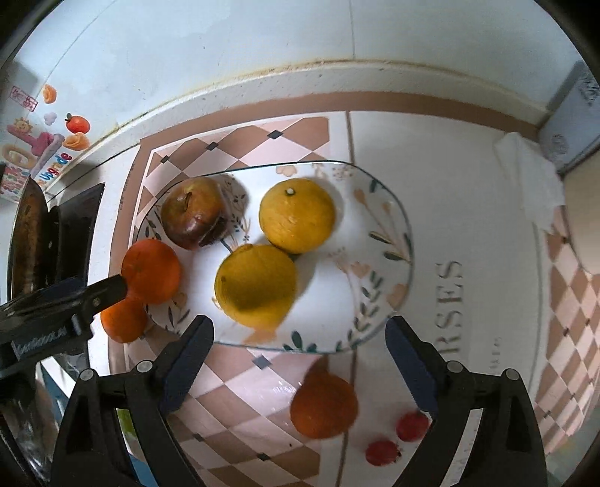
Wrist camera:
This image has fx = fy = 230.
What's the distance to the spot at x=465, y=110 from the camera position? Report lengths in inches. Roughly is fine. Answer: 8 inches
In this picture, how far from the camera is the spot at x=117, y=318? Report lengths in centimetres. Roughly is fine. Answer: 19 centimetres
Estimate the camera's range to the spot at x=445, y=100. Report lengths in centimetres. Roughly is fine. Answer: 20 centimetres
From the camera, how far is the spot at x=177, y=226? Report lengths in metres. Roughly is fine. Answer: 0.17 metres
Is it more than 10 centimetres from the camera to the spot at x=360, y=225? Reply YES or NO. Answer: YES
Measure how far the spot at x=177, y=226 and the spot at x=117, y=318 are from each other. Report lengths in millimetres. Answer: 139 millimetres
